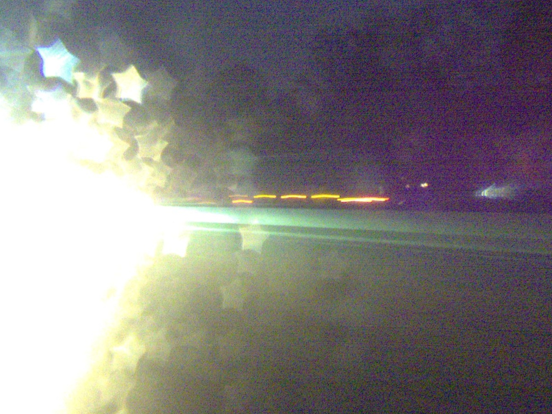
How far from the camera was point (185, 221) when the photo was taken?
19680 millimetres

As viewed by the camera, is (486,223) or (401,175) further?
(401,175)

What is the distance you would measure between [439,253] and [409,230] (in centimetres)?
183

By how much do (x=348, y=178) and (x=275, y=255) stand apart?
1825cm

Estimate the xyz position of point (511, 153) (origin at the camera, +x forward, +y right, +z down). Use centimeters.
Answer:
(3931, 2010, -449)

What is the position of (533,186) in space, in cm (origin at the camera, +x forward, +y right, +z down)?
(3496, 1946, -153)

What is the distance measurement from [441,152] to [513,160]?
6.84 m

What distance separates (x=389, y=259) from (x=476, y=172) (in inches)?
1306

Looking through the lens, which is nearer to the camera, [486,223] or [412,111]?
[486,223]

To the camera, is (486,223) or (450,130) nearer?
(486,223)

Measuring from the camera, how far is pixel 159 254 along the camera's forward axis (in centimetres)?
1167

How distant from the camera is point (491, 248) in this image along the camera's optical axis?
11322 millimetres

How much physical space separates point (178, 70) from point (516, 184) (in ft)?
131

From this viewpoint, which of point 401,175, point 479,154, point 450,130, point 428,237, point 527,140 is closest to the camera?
point 428,237

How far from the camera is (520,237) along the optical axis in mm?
10983

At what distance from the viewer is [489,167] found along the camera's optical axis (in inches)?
1543

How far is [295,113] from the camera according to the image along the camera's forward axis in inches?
2824

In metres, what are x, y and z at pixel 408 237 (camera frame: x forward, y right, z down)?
(12.73, 3.64, 0.82)

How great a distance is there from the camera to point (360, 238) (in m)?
13.7

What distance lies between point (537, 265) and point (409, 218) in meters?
4.19

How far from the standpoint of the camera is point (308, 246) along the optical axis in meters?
12.8

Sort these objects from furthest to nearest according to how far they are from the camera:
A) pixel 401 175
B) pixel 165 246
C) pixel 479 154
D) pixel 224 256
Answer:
pixel 479 154 → pixel 401 175 → pixel 165 246 → pixel 224 256

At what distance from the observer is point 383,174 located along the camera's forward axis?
88.5ft
